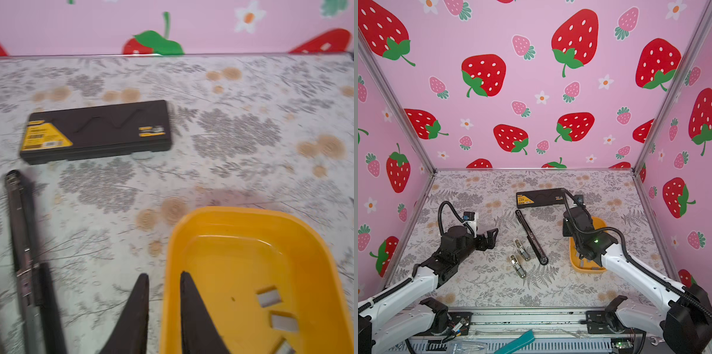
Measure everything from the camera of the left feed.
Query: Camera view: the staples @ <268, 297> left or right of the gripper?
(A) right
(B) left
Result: A
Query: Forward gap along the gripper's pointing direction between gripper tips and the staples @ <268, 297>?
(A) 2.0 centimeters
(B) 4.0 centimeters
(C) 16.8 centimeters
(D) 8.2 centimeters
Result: D
